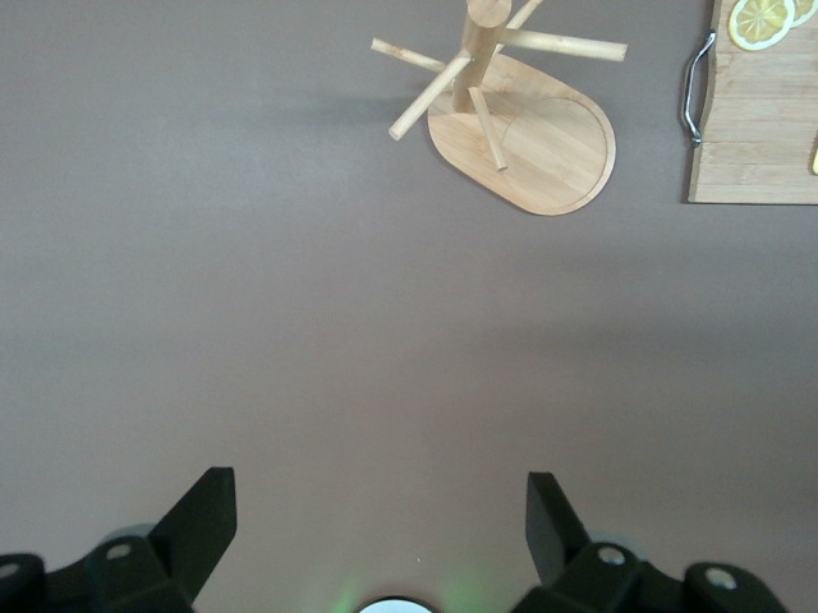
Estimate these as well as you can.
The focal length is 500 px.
Question: remaining gripper advance to the wooden post near <483, 38> (mm)? No need to be exact.
Answer: 149 mm ahead.

Question: the move, not forward, that aims the claw at the wooden post near <483, 38> (mm)? No need to be exact.
Answer: 52 mm right and 213 mm up should do it.

